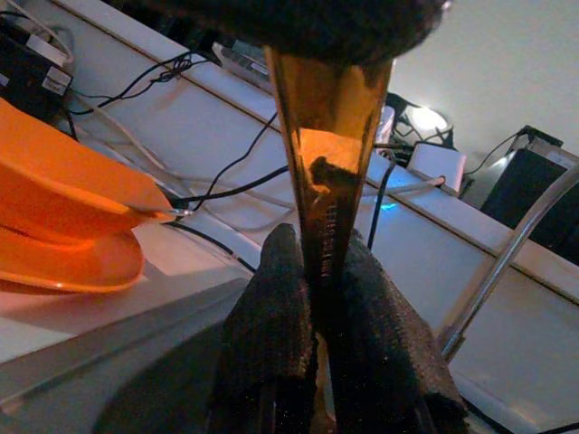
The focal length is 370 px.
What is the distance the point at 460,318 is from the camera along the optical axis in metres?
0.437

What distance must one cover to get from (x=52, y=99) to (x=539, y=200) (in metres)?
0.694

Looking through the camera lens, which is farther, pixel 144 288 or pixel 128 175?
pixel 128 175

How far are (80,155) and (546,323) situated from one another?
1.929 feet

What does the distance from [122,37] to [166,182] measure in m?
0.259

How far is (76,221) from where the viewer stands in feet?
0.788

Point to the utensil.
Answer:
[327,181]

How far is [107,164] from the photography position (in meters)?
0.366

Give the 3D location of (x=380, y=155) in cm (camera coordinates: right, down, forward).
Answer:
(12.6, -8.0, 50.6)

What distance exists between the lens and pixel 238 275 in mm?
480

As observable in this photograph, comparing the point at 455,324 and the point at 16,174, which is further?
the point at 455,324

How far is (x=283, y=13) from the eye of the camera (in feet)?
0.146

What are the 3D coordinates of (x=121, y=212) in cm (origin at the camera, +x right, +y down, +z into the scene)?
(-11.1, 0.0, 23.6)

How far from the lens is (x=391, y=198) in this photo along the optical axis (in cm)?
49.0

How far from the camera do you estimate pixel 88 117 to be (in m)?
0.591

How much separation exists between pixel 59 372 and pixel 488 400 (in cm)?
50.9

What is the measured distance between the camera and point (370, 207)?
491mm

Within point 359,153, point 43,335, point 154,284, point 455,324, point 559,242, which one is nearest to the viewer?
point 359,153
